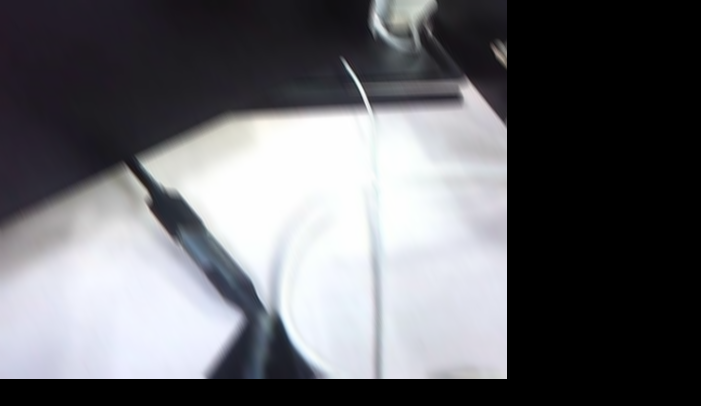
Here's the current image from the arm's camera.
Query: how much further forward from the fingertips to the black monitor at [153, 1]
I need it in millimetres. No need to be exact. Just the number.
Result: 149
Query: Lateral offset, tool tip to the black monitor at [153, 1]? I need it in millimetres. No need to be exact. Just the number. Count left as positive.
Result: +62
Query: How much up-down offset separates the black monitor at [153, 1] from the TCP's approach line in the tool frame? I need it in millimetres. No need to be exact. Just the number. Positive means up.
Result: +26
